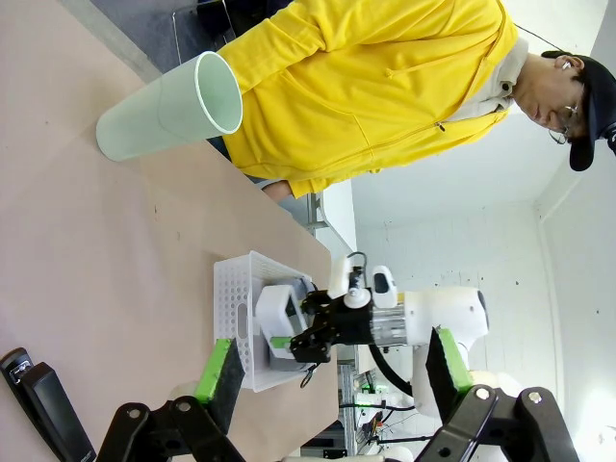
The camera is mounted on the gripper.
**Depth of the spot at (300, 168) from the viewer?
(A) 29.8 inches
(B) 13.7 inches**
(A) 29.8 inches

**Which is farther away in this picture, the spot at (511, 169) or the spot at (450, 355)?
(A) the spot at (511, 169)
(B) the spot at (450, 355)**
(A) the spot at (511, 169)

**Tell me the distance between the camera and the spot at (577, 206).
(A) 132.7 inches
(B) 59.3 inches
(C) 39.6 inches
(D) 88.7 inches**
(D) 88.7 inches

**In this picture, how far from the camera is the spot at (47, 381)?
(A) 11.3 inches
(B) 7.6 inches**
(B) 7.6 inches

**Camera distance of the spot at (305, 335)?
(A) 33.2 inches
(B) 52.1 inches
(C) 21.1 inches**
(C) 21.1 inches

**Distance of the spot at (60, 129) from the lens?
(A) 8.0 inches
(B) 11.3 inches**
(B) 11.3 inches

